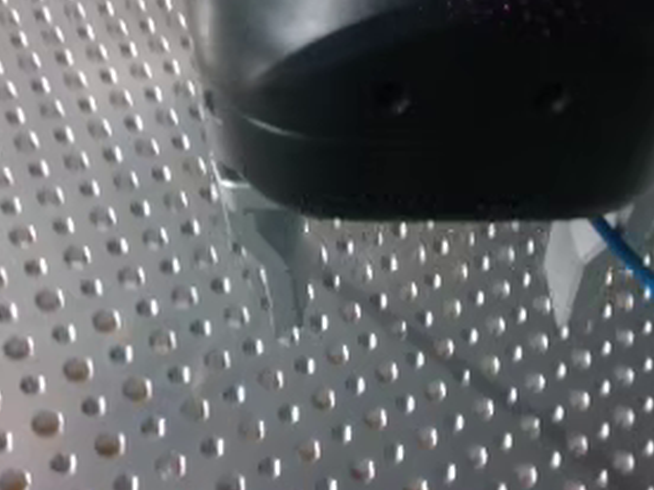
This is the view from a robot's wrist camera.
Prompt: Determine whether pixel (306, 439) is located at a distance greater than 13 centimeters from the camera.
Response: yes

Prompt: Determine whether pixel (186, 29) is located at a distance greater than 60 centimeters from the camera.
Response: no

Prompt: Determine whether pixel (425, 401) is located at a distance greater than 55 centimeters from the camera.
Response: no

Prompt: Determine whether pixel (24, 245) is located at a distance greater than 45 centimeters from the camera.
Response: no

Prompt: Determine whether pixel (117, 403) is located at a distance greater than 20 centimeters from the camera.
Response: yes

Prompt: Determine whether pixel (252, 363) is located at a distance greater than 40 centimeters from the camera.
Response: no

